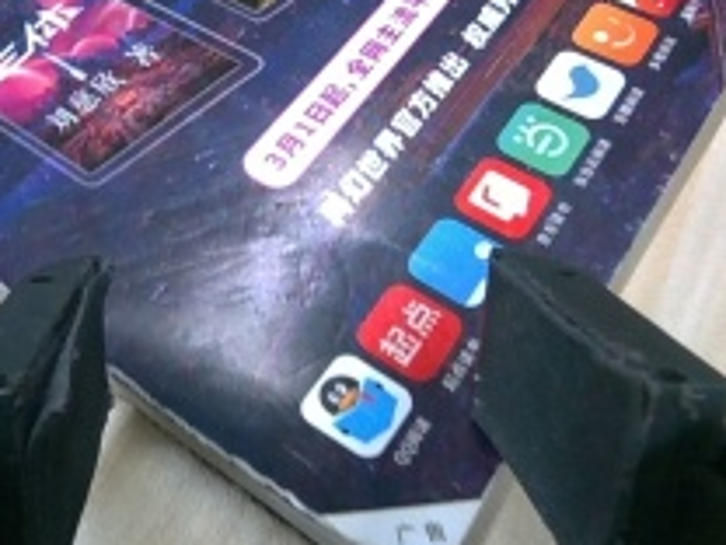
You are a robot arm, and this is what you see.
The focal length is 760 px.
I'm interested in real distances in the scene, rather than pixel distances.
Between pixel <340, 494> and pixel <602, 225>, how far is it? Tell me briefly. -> My estimate is 55 mm.
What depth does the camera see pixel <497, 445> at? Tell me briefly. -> That's 91 mm.
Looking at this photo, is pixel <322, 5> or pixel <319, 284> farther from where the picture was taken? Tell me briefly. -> Probably pixel <322, 5>.
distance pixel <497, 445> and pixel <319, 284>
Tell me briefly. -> Straight line: 32 mm.
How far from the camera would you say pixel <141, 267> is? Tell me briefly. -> 102 mm or so.
